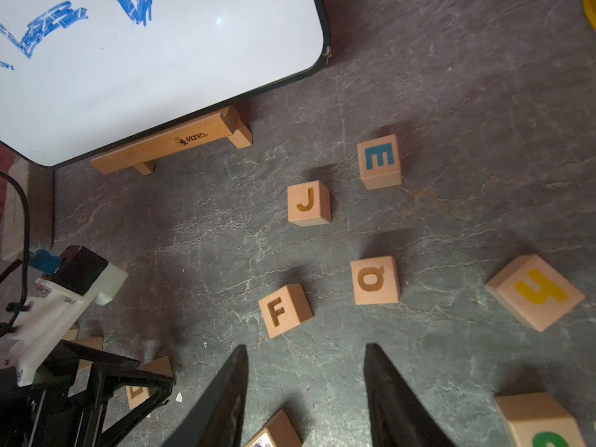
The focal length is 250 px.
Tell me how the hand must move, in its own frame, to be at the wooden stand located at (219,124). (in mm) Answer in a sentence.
For the tool tip to get to the wooden stand located at (219,124), move it 77 mm to the left, 58 mm up and 171 mm forward.
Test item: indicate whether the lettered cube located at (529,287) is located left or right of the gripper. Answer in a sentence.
Relative to the gripper, the lettered cube located at (529,287) is on the right.
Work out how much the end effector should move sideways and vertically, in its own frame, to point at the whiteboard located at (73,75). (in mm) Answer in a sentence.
To line the gripper up with the whiteboard located at (73,75) in its own frame, it should move 211 mm to the left and 95 mm up.
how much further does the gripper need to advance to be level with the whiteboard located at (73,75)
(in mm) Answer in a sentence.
Ignoring sideways offset, the whiteboard is ahead of the fingertips along the gripper's pointing direction by 192 mm.
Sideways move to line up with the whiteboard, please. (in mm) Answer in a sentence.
Compared with the fingertips, the whiteboard sits off to the side by 211 mm to the left.
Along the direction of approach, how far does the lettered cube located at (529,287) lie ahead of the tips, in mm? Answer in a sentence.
In the gripper's forward direction, the gap from the tips to the lettered cube located at (529,287) measures 50 mm.
